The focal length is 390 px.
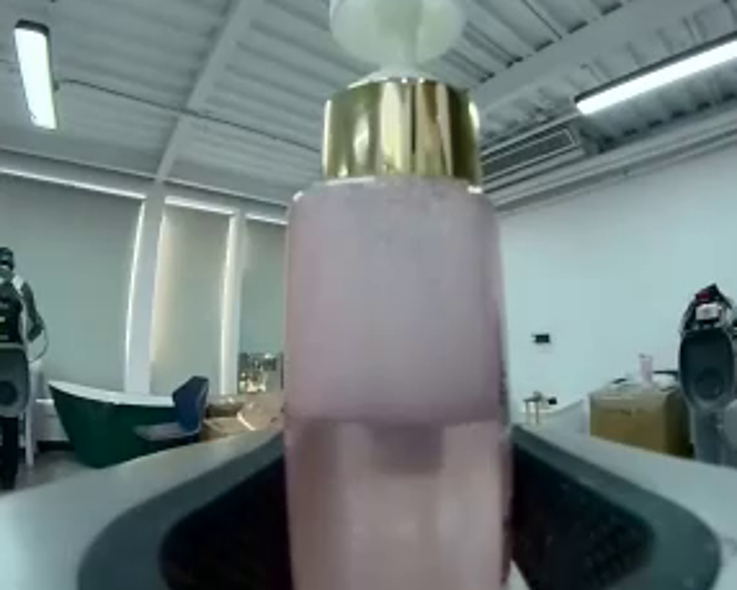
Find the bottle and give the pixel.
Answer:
[390, 454]

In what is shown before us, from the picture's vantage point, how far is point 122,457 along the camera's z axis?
3072 millimetres

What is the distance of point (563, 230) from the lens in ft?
12.50

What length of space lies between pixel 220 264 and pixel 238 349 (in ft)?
3.44

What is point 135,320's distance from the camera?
12.903 feet

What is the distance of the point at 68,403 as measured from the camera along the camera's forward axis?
2897 mm

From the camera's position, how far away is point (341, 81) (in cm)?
264.9

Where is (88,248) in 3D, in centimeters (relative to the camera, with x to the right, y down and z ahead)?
(-299.0, -41.0, 371.3)

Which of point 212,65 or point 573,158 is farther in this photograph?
point 573,158

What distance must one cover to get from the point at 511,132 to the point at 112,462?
15.342 feet

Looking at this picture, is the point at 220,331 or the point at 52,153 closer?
the point at 52,153

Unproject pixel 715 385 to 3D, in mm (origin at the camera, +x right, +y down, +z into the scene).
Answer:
(1959, 593, 1756)

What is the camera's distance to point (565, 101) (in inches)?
108.21

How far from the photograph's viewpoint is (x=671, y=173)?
2.85 m

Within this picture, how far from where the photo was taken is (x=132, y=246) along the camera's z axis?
3993mm

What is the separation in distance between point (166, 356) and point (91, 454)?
139.6cm

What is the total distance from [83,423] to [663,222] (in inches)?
212.52

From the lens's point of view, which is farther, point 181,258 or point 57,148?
point 181,258
